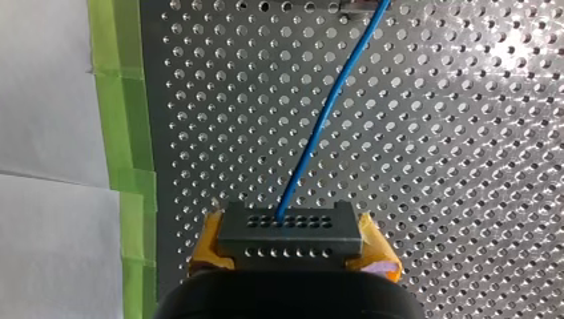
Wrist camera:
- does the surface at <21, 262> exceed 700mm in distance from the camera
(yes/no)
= no
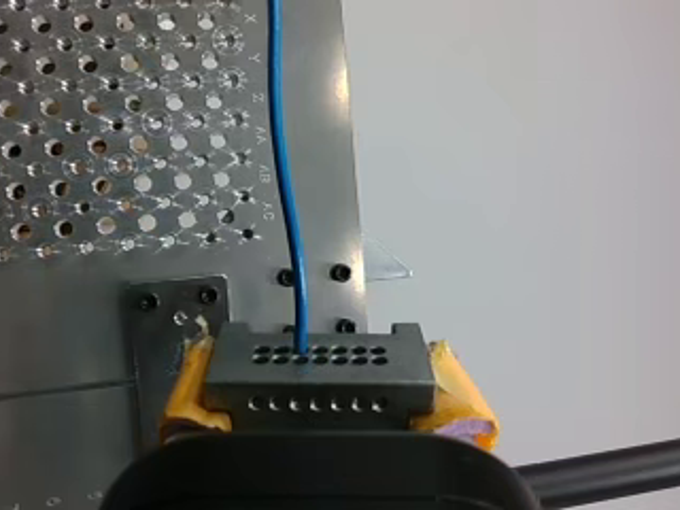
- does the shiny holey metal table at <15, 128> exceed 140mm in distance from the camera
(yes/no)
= yes
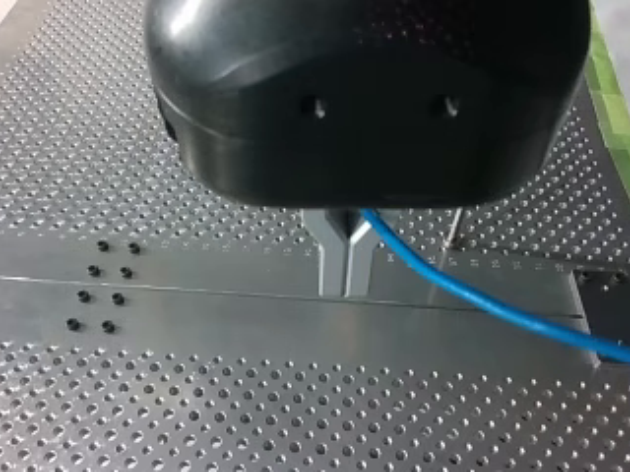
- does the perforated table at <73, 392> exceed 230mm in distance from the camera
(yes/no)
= yes
